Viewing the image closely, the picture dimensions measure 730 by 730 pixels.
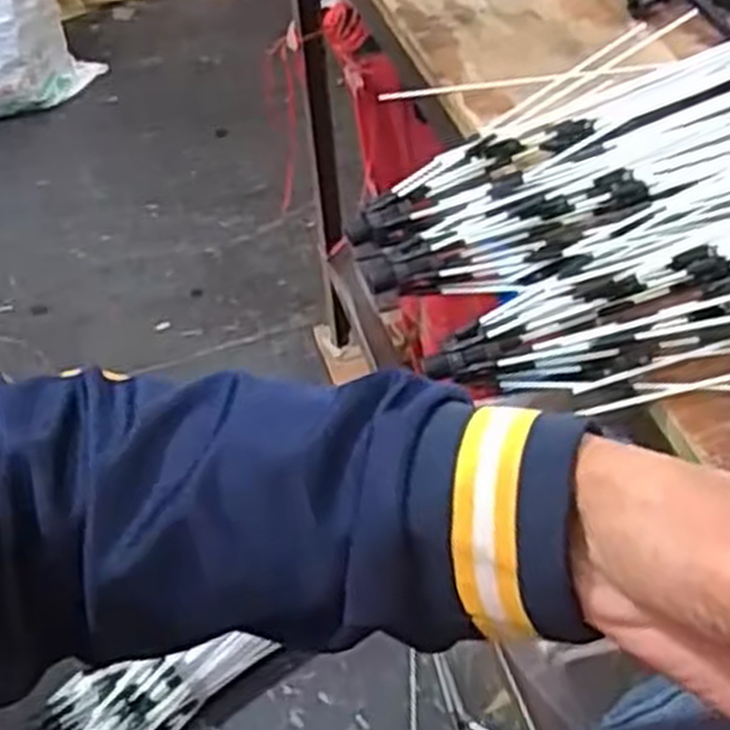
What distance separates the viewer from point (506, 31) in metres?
0.712

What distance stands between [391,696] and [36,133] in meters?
1.259

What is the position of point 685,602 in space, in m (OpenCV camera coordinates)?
(0.083, 0.061, 0.257)

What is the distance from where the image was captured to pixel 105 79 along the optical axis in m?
1.974

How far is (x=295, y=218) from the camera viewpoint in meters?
1.660

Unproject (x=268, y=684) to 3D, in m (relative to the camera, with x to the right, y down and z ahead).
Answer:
(-0.105, 0.353, 1.158)

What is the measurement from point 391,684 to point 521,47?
2.414 feet

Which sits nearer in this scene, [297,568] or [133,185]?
[297,568]

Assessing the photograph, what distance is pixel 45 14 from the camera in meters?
1.828

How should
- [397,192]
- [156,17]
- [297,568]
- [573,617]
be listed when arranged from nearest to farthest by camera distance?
[573,617]
[297,568]
[397,192]
[156,17]

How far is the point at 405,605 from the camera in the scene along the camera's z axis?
31.9 cm

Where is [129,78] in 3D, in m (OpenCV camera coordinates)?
(-0.471, -0.575, 1.982)

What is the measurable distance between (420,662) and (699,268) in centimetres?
79.2

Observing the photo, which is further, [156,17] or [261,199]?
[156,17]

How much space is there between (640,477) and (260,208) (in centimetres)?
145.8

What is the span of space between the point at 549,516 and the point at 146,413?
14.4 cm

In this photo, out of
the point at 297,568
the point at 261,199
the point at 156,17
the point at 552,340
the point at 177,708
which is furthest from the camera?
the point at 156,17

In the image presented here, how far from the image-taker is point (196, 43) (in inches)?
80.28

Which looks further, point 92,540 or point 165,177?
point 165,177

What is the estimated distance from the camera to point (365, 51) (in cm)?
113.9

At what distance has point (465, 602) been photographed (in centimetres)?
31.2

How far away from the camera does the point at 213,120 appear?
186.1 cm

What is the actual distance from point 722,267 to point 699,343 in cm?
3.9
